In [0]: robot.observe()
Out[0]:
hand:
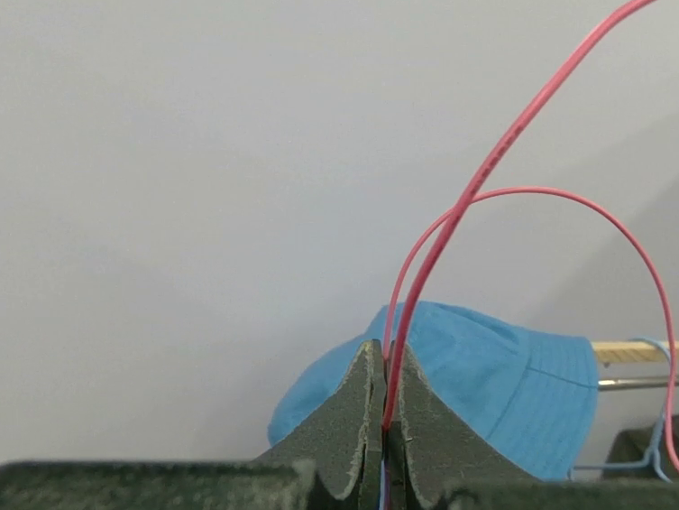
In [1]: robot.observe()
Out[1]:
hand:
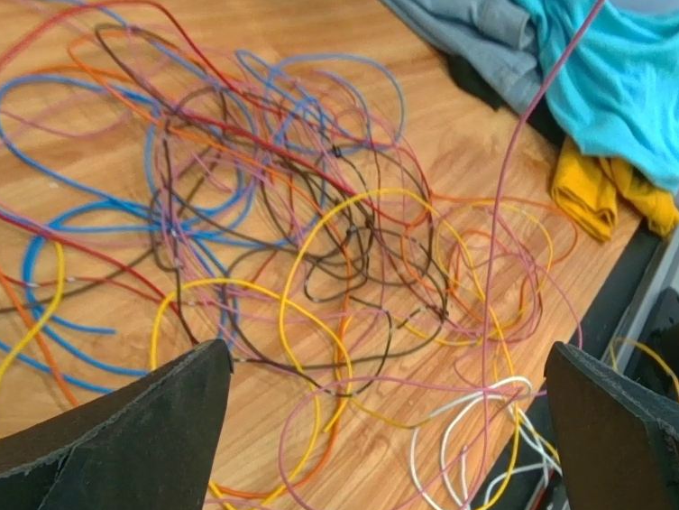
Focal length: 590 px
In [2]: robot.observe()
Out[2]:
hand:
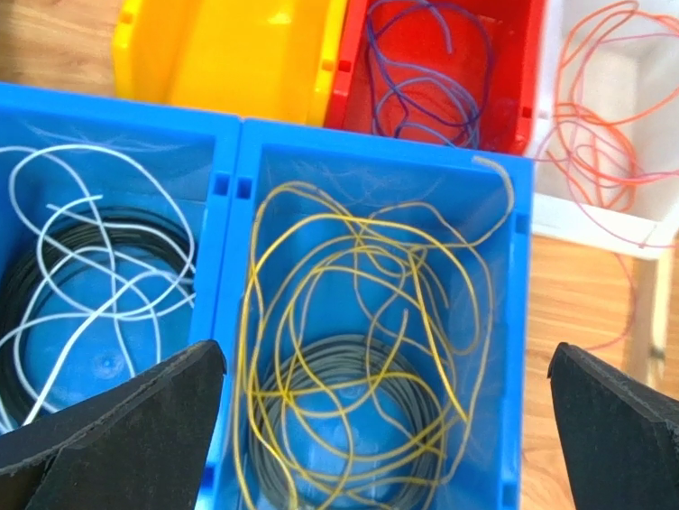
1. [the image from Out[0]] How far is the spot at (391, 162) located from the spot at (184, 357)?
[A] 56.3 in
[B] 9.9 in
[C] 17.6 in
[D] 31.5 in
[B]
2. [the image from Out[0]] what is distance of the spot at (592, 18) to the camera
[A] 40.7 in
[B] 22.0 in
[B]
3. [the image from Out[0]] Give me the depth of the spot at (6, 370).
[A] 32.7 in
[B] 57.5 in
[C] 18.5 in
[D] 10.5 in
[C]
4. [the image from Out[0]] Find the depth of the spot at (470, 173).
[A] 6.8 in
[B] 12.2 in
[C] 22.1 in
[C]
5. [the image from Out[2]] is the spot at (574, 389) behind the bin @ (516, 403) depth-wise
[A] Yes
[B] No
[B]
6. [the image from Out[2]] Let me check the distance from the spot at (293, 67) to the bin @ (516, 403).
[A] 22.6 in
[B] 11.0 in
[B]
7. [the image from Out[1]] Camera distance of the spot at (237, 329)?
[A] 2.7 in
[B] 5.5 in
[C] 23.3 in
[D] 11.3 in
[D]
